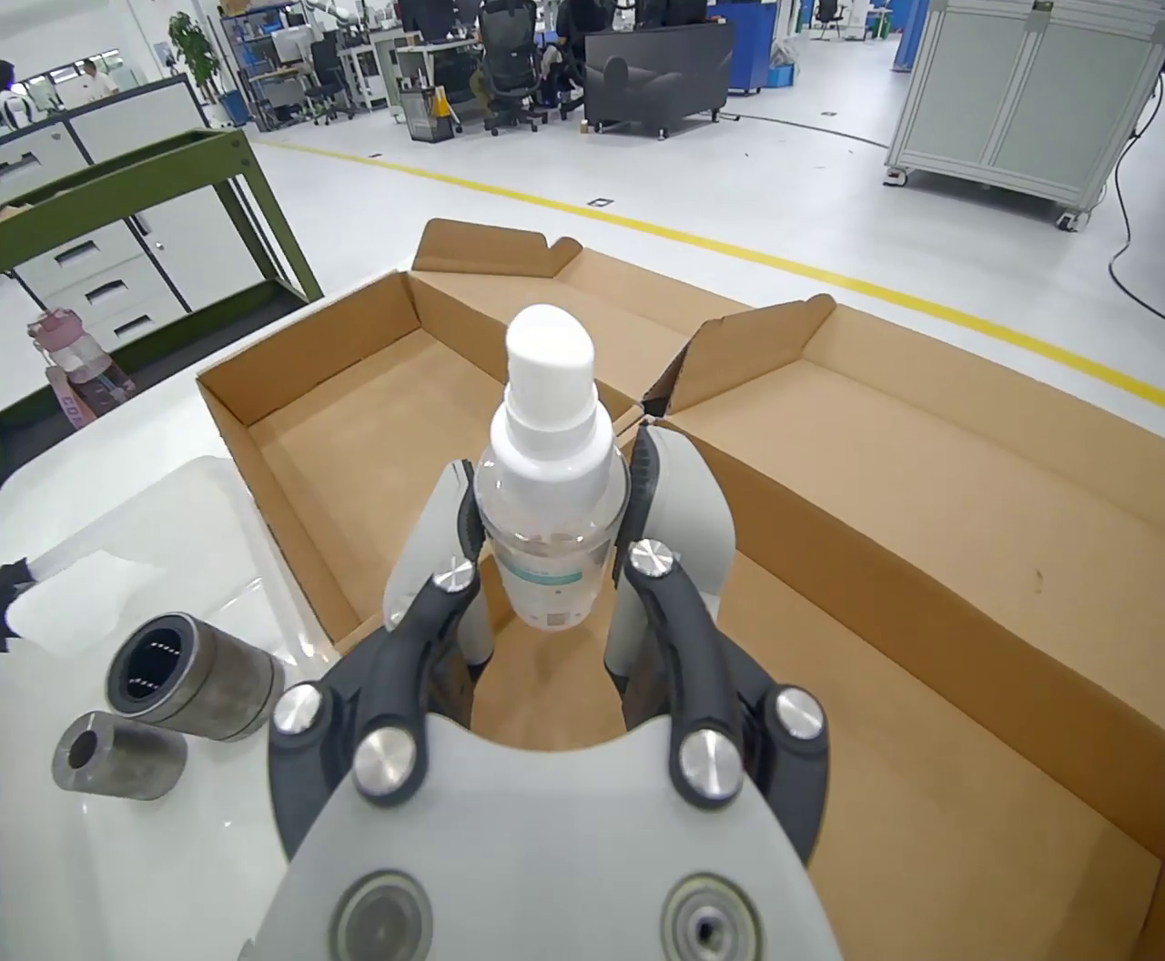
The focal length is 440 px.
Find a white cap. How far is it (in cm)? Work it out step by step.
Pixel: (552, 431)
Opposite edges: (544, 480), (571, 315)
Apparent size = √((571 − 544)² + (480 − 315)²) = 167 px
Actual size ≈ 3.3 cm
Depth = focal length × actual size ÷ apparent size = 440 × 3.3 ÷ 167 = 8.7 cm
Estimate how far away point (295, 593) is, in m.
0.195
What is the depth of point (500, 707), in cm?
23.1
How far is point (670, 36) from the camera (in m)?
2.553
